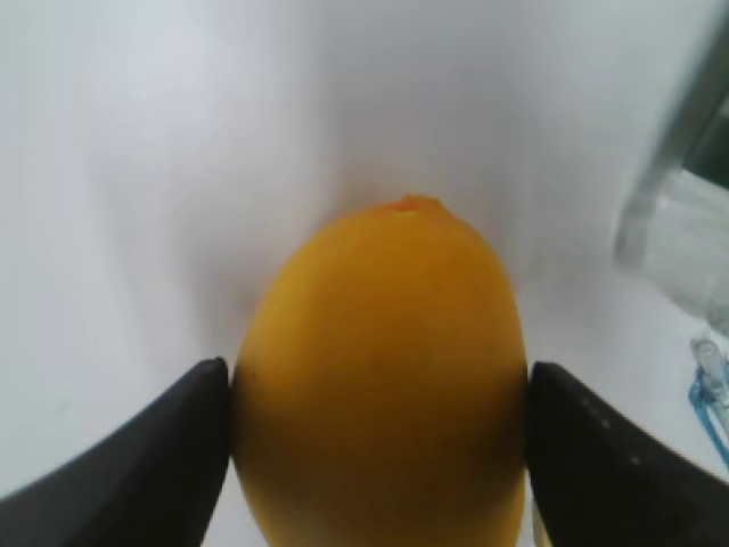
In my own camera frame, to point at the fruit I have to go up.
